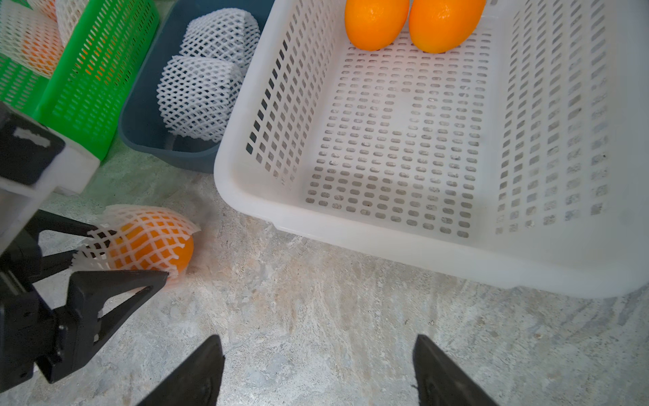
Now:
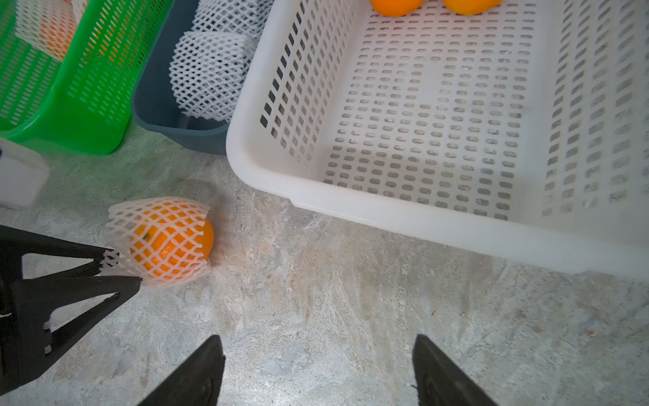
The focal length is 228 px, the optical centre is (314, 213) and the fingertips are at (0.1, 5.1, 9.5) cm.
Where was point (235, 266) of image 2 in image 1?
[220, 282]
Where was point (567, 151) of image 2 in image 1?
[513, 177]
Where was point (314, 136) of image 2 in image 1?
[297, 158]
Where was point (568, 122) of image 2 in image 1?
[514, 153]
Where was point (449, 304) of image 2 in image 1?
[419, 313]
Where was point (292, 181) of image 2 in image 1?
[275, 206]
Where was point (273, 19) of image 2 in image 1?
[260, 54]
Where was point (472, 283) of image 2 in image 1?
[439, 293]
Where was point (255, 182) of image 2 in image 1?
[241, 207]
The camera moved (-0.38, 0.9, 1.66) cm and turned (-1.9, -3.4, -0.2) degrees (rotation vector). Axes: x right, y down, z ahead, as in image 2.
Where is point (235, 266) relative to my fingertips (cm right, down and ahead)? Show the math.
Same point in image 1: (220, 282)
Lens distortion: small
With the camera's turn undone = (220, 282) rotated by (1.9, 3.4, 0.2) degrees = (236, 272)
Shift in y = 272 - 266 = 6 px, too small to triangulate
Depth by eye: about 25.4 cm
Right of the camera: about -8.8 cm
Down from the camera: about 5.5 cm
Offset = (right, down, depth) - fingertips = (-8.8, 5.5, 25.4) - (0.1, 5.1, 9.5) = (-8.9, 0.4, 15.9) cm
If I closed now, would that point be between the fingertips? no
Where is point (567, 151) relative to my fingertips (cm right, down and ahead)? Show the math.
Same point in image 1: (513, 177)
Lens distortion: small
With the camera's turn undone = (513, 177) rotated by (1.9, 3.4, 0.2) degrees = (540, 168)
Shift in x = 540 - 567 = -27 px
Pixels from centre = 540 - 314 = 226 px
Depth = (focal length * move right - pixels from centre * move ahead) / shift = (228 * (-0.38) - 226 * 1.66) / (-27) = (-86.64 - 375.16) / (-27) = -461.8 / (-27) = 17.1 cm
Right of the camera: about 19.0 cm
Down from the camera: about -4.4 cm
Offset = (right, down, depth) - fingertips = (19.0, -4.4, 17.1) - (0.1, 5.1, 9.5) = (18.9, -9.5, 7.6) cm
If I closed now, would that point be between the fingertips? no
